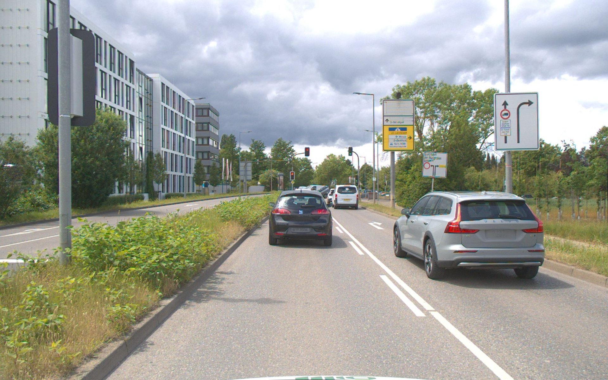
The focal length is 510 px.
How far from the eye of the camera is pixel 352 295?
7.44 metres

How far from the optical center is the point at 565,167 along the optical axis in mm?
32385

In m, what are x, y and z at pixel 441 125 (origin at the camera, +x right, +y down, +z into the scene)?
(13.56, -6.01, 52.28)

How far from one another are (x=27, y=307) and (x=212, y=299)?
2516mm

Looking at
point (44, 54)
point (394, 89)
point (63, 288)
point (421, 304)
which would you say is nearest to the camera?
point (63, 288)

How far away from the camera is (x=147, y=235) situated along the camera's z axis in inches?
325

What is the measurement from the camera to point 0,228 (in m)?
19.3

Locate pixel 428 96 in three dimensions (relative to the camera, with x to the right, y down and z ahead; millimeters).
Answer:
(12053, -8657, 51429)

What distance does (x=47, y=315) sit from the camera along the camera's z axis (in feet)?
15.8

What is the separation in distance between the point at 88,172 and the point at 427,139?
32.1 meters

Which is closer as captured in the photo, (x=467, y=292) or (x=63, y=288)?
(x=63, y=288)

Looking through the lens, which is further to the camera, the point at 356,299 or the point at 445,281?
the point at 445,281

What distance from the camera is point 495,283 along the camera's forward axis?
8349 mm

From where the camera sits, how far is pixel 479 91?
5483cm

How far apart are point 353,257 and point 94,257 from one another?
6272mm

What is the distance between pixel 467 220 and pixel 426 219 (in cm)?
162

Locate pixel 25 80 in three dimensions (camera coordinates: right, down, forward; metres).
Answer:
(-25.15, -8.97, 45.39)

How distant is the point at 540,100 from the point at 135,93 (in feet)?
209

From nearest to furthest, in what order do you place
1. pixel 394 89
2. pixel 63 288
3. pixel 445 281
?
1. pixel 63 288
2. pixel 445 281
3. pixel 394 89

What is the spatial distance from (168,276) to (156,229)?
204cm

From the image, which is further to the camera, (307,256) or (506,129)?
(506,129)

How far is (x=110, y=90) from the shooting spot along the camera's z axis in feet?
202

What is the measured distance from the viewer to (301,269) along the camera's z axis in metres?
9.85
